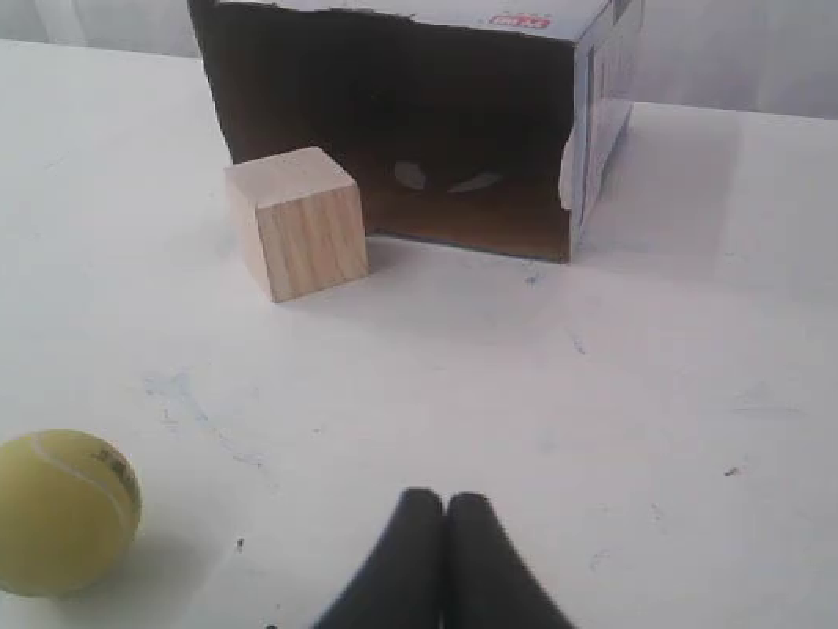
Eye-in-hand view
which is nearer, the yellow tennis ball or the open cardboard box
Tell me briefly.

The yellow tennis ball, by the look of it.

Is the pale wooden cube's width under 0.04 m? True or false?

false

What's the depth of the pale wooden cube in this frame? In meters, please. Answer in a sentence.

That's 0.423 m.

